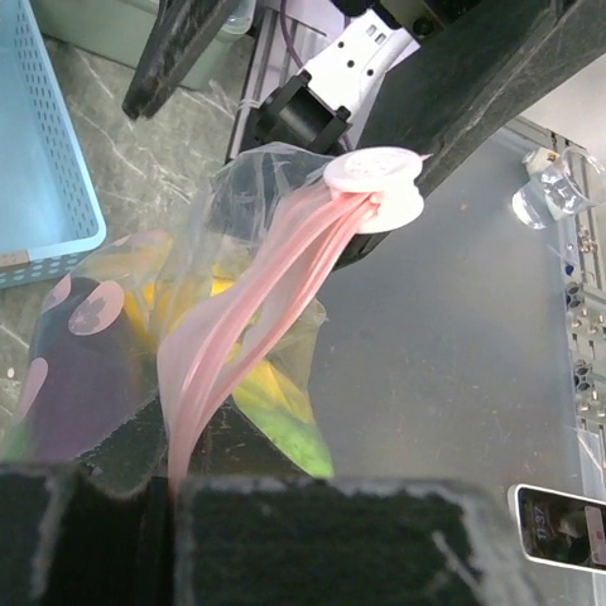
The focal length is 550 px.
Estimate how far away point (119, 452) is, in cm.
8.4
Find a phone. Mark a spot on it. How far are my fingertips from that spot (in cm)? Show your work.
Where the fingertips would meet: at (199, 370), depth ≈ 14.9 cm
Phone: at (567, 523), depth ≈ 58.8 cm
Forward = object depth − fingertip depth = 58.8 − 14.9 = 43.9 cm
Right of the fingertips ≈ 38.3 cm
Down from the fingertips ≈ 21.9 cm
Distance = √(forward² + right² + down²) = √(43.9² + 38.3² + 21.9²) = 62.2 cm
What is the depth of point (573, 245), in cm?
79.7
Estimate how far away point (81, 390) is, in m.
0.184
